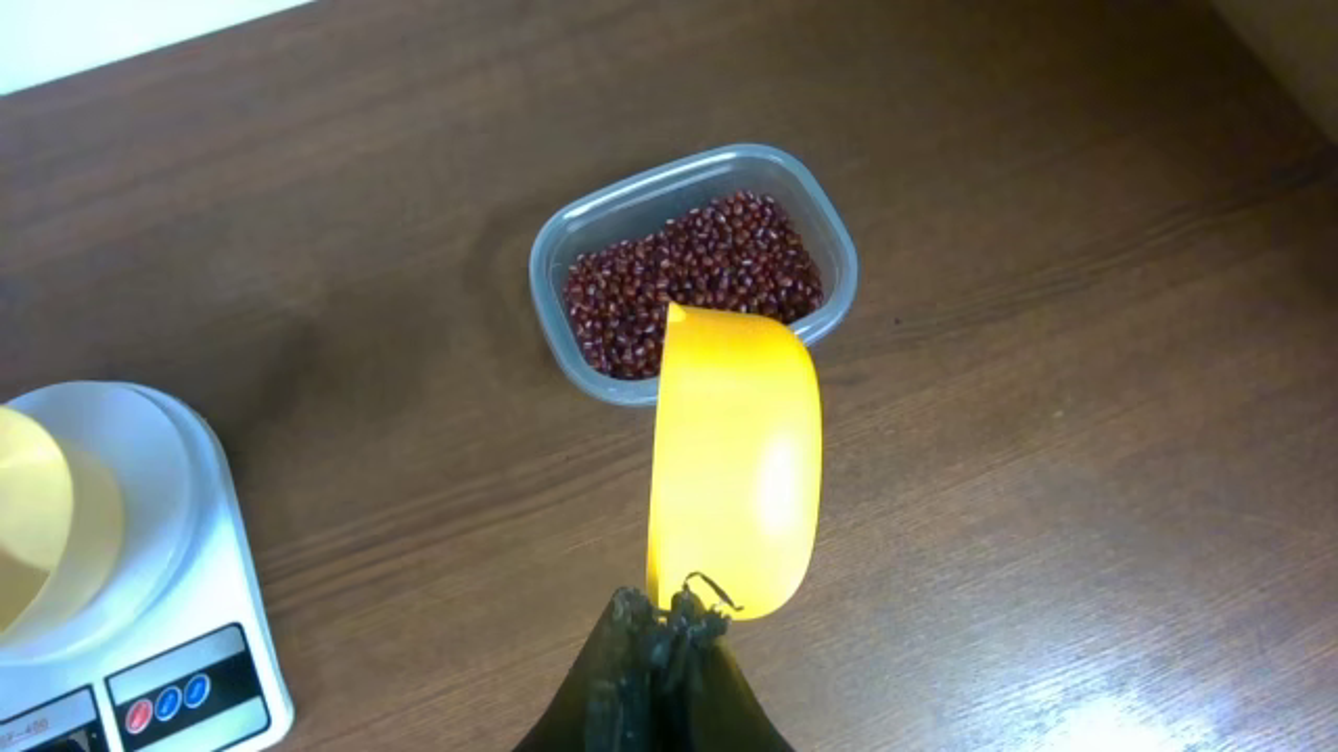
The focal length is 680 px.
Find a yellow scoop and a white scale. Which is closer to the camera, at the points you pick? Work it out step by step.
Yellow scoop: at (736, 477), depth: about 10.3 cm
White scale: at (151, 677), depth: about 33.2 cm
Compare the depths: 10.3 < 33.2
Closer: yellow scoop
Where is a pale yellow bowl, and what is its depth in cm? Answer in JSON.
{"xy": [63, 514], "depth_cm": 29.3}
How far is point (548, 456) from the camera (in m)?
0.388
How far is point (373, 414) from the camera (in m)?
0.397
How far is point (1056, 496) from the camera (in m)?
0.378
